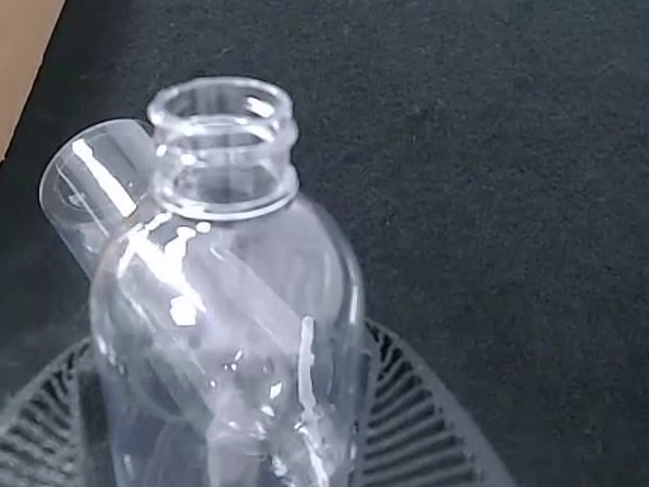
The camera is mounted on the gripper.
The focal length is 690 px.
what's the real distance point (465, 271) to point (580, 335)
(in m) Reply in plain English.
The 3D distance between point (465, 271) and point (580, 335) comes to 0.033 m.
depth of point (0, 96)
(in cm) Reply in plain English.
Relative to the camera, point (0, 96) sits at a depth of 21.0 cm.
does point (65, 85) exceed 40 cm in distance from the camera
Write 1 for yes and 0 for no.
0
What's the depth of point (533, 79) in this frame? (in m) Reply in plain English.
Point (533, 79) has a depth from the camera of 0.233 m.
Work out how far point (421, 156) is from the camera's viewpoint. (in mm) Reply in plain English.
Point (421, 156) has a depth from the camera of 218 mm.
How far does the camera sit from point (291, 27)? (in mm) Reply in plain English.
The camera is separated from point (291, 27) by 246 mm.
